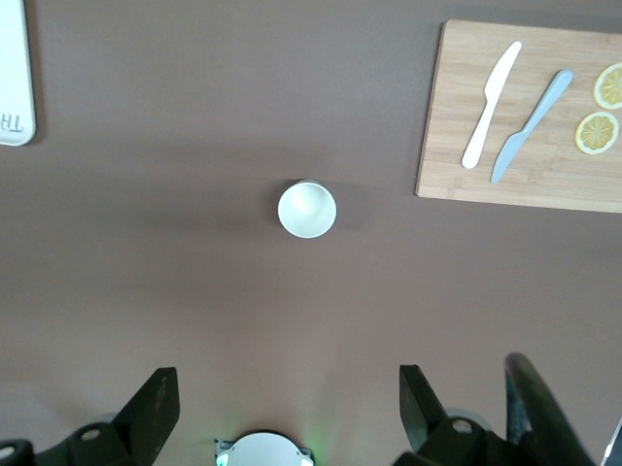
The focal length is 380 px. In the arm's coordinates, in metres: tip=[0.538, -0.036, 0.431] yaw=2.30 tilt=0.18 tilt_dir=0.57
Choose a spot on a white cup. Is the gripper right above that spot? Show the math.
White cup: at (307, 208)
Spot straight below the gripper: (310, 196)
Gap right in the image ≈ -0.004 m
Gap up in the image ≈ -0.018 m
Image right, in the arm's axes = (cos(yaw), sin(yaw)) = (cos(2.30), sin(2.30)) = (-0.666, 0.746)
Image up, in the arm's axes = (-sin(yaw), cos(yaw)) = (-0.746, -0.666)
Move = gap right * image right + gap up * image up = -0.004 * (-0.666, 0.746) + (-0.018) * (-0.746, -0.666) = (0.016, 0.009) m
New position = tip + move = (0.538, -0.036) + (0.016, 0.009) = (0.554, -0.027) m
Distance to move = sqrt(0.016^2 + 0.009^2) = 0.018 m
Lined up (within 0.02 m)? 0.018 < 0.02, so yes
